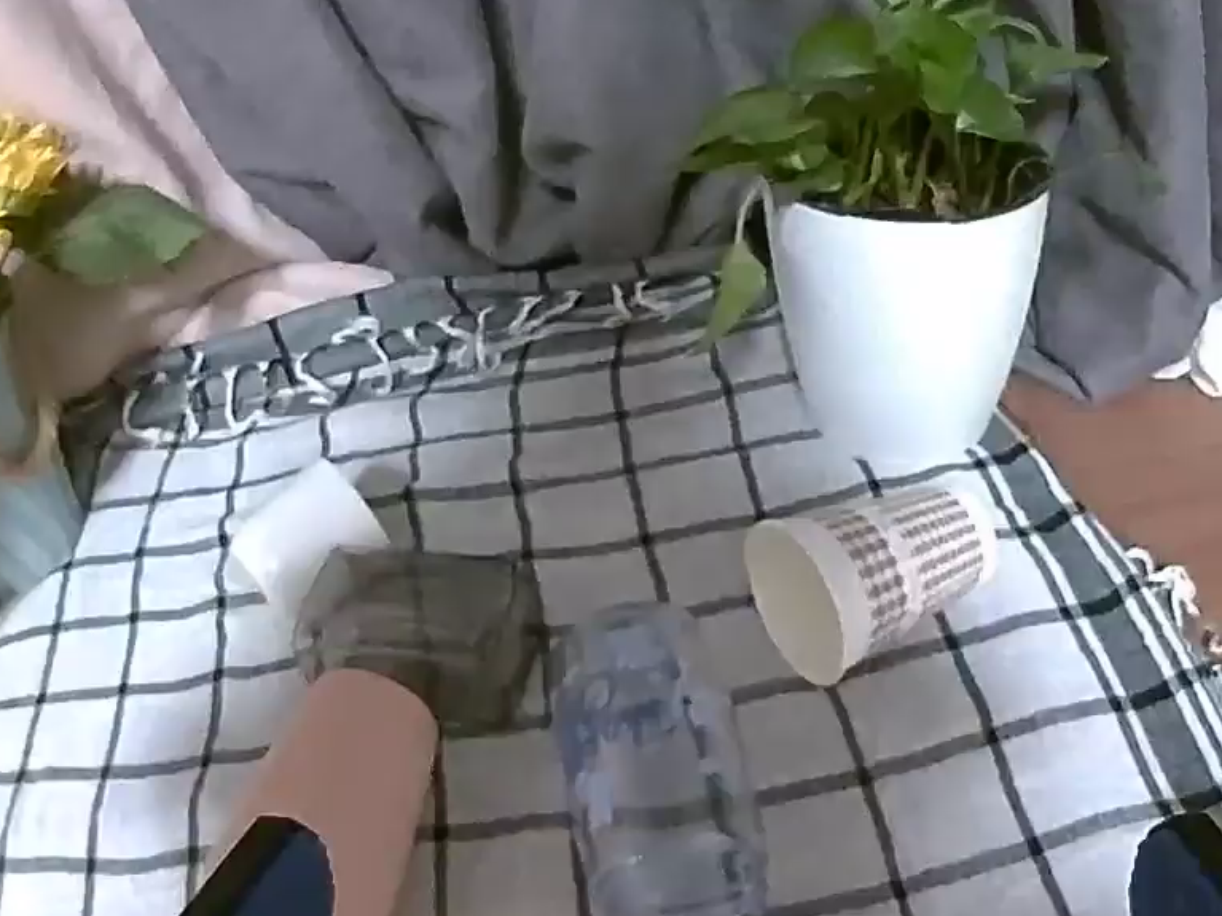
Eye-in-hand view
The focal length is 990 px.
From the camera's view, relative to the pink cup at pixel column 352, row 805, the paper cup at pixel column 872, row 574 is on the right.
Sliding the pink cup at pixel column 352, row 805 over to the white cup at pixel column 303, row 532 would move it in the image in this vertical direction: up.
Sliding the pink cup at pixel column 352, row 805 over to the paper cup at pixel column 872, row 574 would move it in the image in this vertical direction: up.
In the image, the white cup at pixel column 303, row 532 is, relative to the paper cup at pixel column 872, row 574, on the left.
